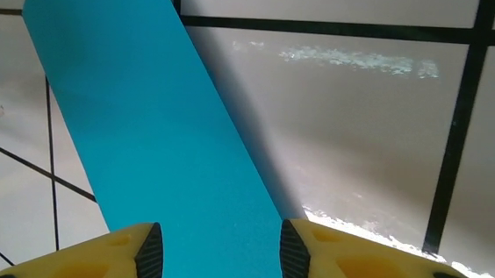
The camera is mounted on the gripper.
The blue paper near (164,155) within 4.2 inches of the fingers' ends?
(A) Yes
(B) No
(A) Yes
